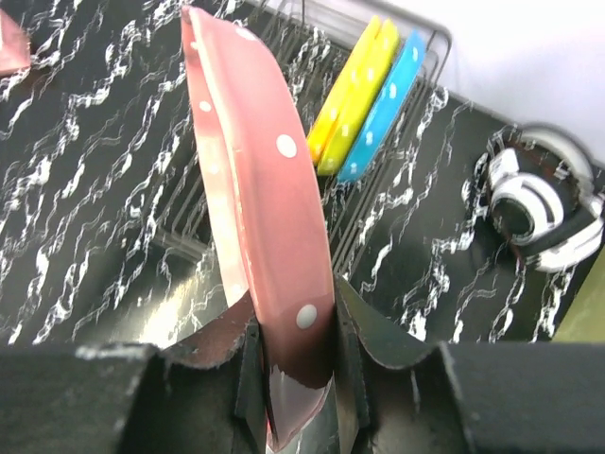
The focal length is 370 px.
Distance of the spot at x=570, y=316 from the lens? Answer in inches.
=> 20.2 inches
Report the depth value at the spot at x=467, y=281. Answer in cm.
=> 53.0 centimeters
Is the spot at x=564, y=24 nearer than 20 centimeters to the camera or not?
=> No
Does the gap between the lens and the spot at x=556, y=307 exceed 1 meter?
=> No
